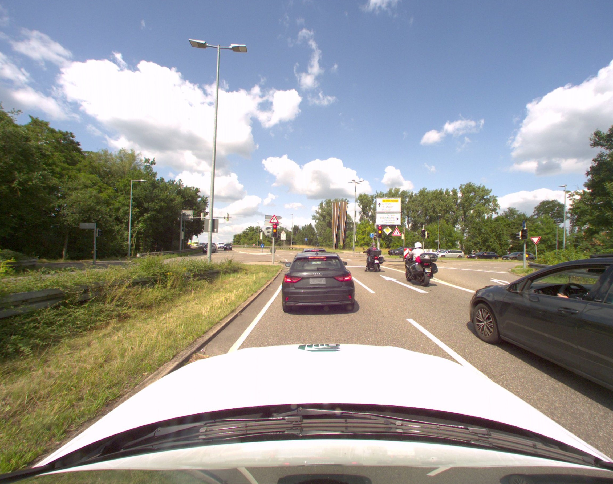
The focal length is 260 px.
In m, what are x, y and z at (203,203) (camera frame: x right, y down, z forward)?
(-21.74, -7.98, 55.57)

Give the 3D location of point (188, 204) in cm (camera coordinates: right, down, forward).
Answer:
(-1976, -614, 4433)

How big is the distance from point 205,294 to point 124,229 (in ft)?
98.0

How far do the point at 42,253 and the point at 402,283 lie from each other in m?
29.6

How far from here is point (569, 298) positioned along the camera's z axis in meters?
2.95

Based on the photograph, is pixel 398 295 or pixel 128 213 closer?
pixel 398 295

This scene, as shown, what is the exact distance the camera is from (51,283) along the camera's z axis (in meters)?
4.17

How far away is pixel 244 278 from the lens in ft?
36.8

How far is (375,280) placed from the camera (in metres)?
11.2

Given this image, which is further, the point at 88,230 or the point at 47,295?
the point at 88,230

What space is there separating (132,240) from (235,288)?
29.9 metres

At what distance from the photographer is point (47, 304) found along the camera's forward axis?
4113 millimetres

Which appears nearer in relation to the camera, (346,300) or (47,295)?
(47,295)

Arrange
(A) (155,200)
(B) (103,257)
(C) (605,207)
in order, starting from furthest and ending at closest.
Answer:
(A) (155,200), (B) (103,257), (C) (605,207)

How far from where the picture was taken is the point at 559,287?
3189mm

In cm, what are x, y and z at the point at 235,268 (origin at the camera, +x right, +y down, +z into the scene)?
(-363, 137, 1351)

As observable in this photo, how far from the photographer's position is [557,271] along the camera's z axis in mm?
3025

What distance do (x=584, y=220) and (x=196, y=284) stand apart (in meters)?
41.1

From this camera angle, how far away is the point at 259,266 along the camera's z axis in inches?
730

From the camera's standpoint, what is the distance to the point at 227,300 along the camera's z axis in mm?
6987

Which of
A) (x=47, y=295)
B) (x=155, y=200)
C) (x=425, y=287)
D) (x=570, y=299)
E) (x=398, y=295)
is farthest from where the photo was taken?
(x=155, y=200)

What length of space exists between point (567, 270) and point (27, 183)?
2273 centimetres

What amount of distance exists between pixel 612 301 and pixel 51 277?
24.7 ft
